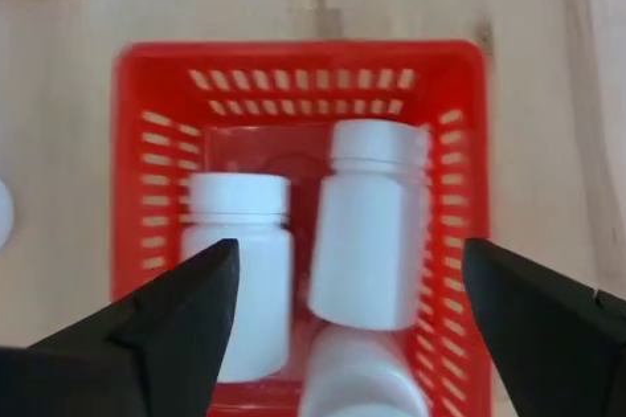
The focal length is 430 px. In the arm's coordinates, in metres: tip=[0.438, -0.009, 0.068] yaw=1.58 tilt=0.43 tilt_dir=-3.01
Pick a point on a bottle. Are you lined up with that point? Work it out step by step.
Bottle: pixel (371, 225)
Spot straight below the gripper: (357, 248)
Error right in the picture ≈ 0.004 m
Error up in the picture ≈ 0.008 m
Picture right, in the arm's axes = (cos(yaw), sin(yaw)) = (cos(1.58), sin(1.58)) = (-0.009, 1.000)
Picture up, in the arm's axes = (-sin(yaw), cos(yaw)) = (-1.000, -0.009)
Move = error right × picture right + error up × picture up = 0.004 × (-0.009, 1.000) + 0.008 × (-1.000, -0.009) = (-0.008, 0.004) m
Goal = tip + move = (0.438, -0.009) + (-0.008, 0.004) = (0.430, -0.005) m
Length of the move = √((-0.008)² + 0.004²) = 0.009 m
Lined up (within 0.02 m)? 0.009 < 0.02, so yes
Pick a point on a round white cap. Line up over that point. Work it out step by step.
Round white cap: pixel (226, 192)
Spot straight below the gripper: (357, 248)
Error right in the picture ≈ -0.045 m
Error up in the picture ≈ 0.019 m
Picture right, in the arm's axes = (cos(yaw), sin(yaw)) = (cos(1.58), sin(1.58)) = (-0.009, 1.000)
Picture up, in the arm's axes = (-sin(yaw), cos(yaw)) = (-1.000, -0.009)
Move = error right × picture right + error up × picture up = -0.045 × (-0.009, 1.000) + 0.019 × (-1.000, -0.009) = (-0.019, -0.045) m
Goal = tip + move = (0.438, -0.009) + (-0.019, -0.045) = (0.419, -0.054) m
Length of the move = √((-0.019)² + (-0.045)²) = 0.049 m
Lined up before the move (within 0.02 m)? 0.049 ≥ 0.02, so no
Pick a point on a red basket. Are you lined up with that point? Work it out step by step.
Red basket: pixel (230, 106)
Spot straight below the gripper: (357, 248)
Error right in the picture ≈ -0.049 m
Error up in the picture ≈ 0.053 m
Picture right, in the arm's axes = (cos(yaw), sin(yaw)) = (cos(1.58), sin(1.58)) = (-0.009, 1.000)
Picture up, in the arm's axes = (-sin(yaw), cos(yaw)) = (-1.000, -0.009)
Move = error right × picture right + error up × picture up = -0.049 × (-0.009, 1.000) + 0.053 × (-1.000, -0.009) = (-0.053, -0.049) m
Goal = tip + move = (0.438, -0.009) + (-0.053, -0.049) = (0.385, -0.058) m
Length of the move = √((-0.053)² + (-0.049)²) = 0.072 m
Lined up (within 0.02 m)? 0.072 ≥ 0.02, so no
